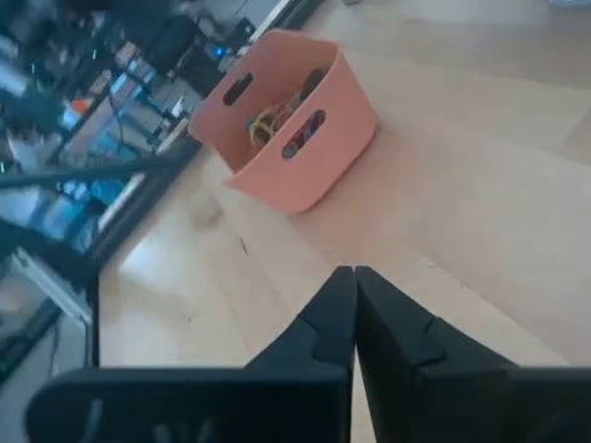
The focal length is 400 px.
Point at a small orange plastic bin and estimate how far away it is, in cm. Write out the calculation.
Location: (289, 183)
Edge pixels: (230, 185), (343, 58)
Span in the image = √((343 - 230)² + (185 - 58)²) = 170 px
Real span ≈ 12.8 cm
Depth = focal length × real span / span in the image = 400 × 12.8 / 170 = 30.1 cm
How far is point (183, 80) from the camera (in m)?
0.57
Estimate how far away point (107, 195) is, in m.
0.68
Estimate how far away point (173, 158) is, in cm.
61.2
